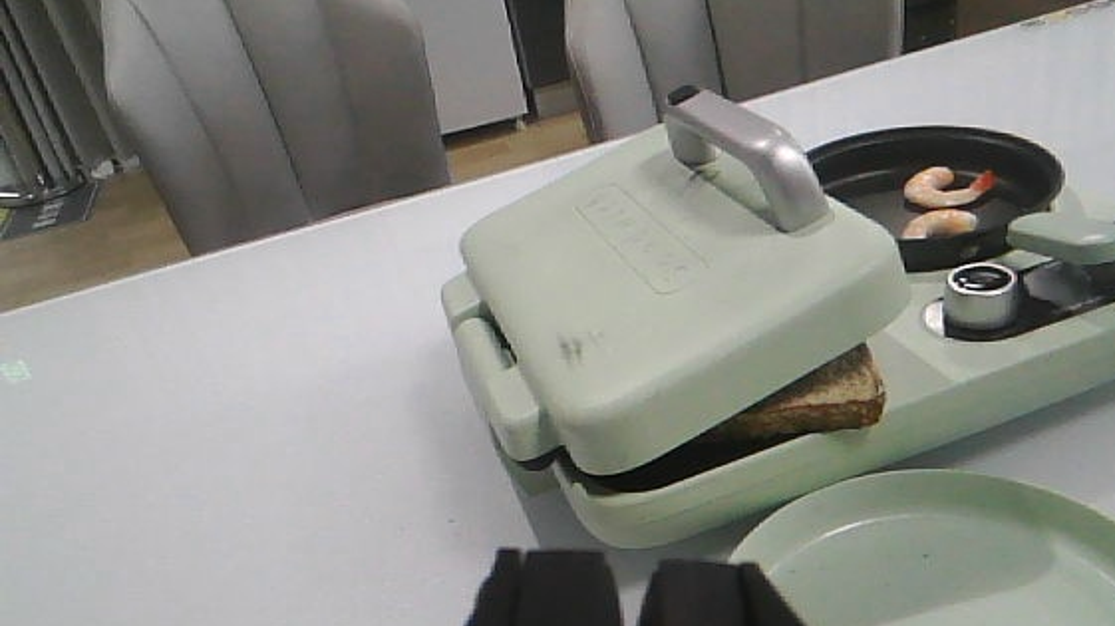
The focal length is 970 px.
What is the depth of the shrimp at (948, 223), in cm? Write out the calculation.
Actual size ≈ 3.6 cm
Endpoints: (909, 223), (976, 223)
Apparent size = 976 − 909 = 67 px
Distance = focal length × actual size / apparent size = 970 × 3.6 / 67 = 52.1 cm
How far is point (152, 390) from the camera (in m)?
0.67
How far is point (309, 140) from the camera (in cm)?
165.9
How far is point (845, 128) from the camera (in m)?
0.87
